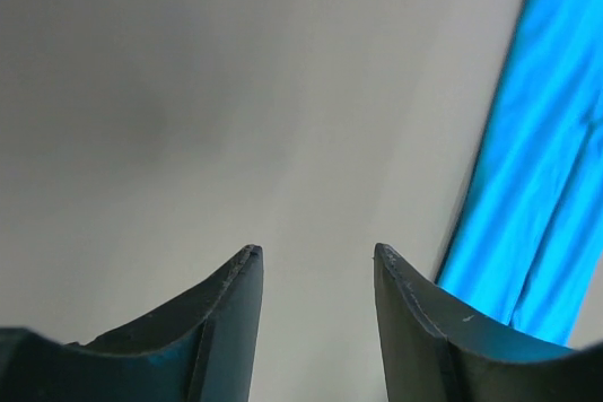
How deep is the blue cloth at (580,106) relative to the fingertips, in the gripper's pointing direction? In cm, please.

14.4

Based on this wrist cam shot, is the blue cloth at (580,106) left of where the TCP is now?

No.

